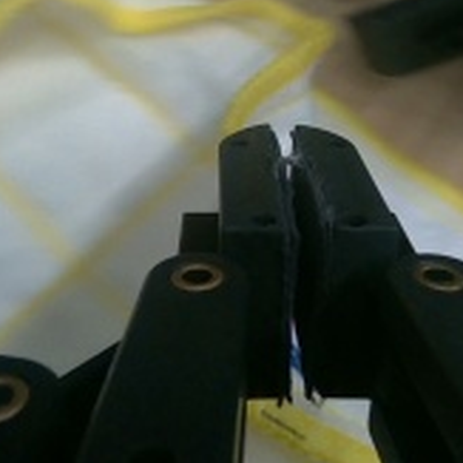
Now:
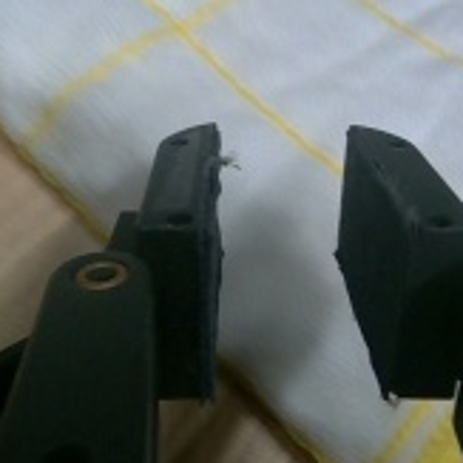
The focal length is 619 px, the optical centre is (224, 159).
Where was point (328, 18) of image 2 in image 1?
hidden
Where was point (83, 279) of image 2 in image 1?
on the gripper
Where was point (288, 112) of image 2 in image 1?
hidden
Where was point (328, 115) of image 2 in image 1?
hidden
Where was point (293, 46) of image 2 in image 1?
hidden
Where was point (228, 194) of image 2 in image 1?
hidden
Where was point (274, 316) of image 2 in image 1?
out of view
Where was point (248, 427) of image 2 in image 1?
out of view
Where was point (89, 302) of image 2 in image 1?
on the gripper
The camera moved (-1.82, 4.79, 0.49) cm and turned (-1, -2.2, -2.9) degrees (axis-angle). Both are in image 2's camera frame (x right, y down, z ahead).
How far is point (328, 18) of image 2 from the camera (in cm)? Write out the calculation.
In image 1: hidden, so can't triangulate
Depth by eye ≈ 16.2 cm
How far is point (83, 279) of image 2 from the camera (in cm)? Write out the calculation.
In image 1: it moves with the camera, so can't triangulate
Depth by eye ≈ 6.7 cm
